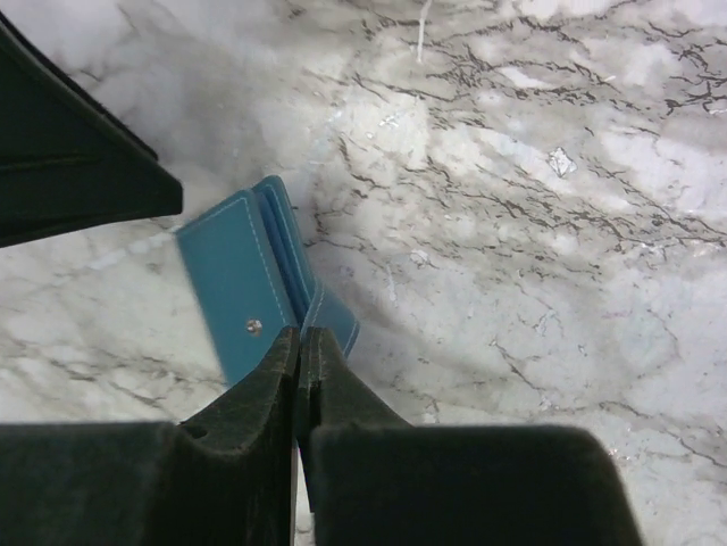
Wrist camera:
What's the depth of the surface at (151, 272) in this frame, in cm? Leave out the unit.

25

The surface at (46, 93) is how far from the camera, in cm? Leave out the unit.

15

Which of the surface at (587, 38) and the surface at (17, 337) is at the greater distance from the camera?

surface at (17, 337)

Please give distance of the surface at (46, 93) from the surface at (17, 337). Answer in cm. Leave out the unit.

19

